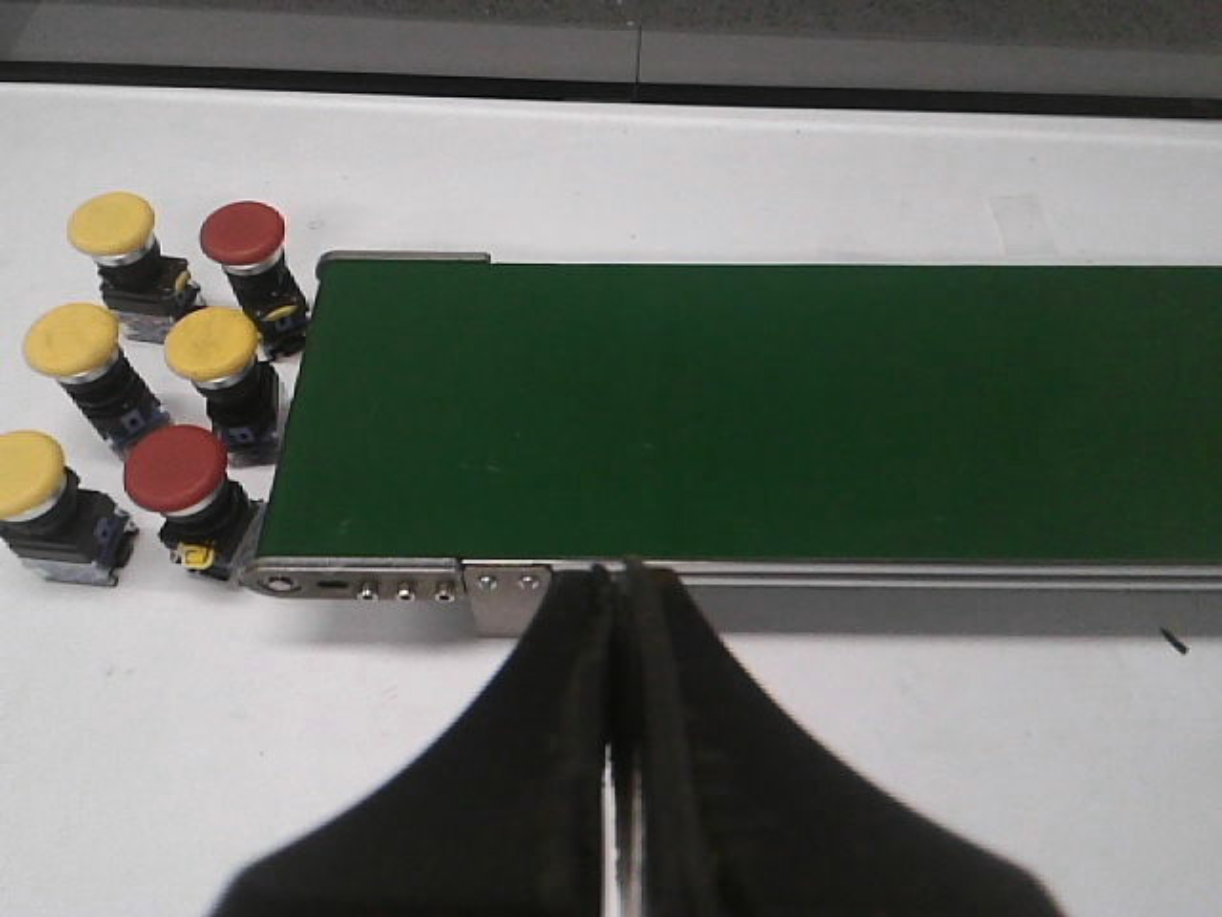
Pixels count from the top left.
Input: What distance is there between the red round-capped button at <176, 467> and the yellow button at <73, 339>?
a. 25.0cm
b. 14.6cm
c. 8.5cm
d. 5.0cm
Output: c
Input: Determine whether the red round-capped button at <176, 467> is wider than 2cm.
a. No
b. Yes
Output: b
Input: Looking at this photo, what's the depth of the yellow button at <73, 339>?
a. 77.7cm
b. 39.5cm
Output: b
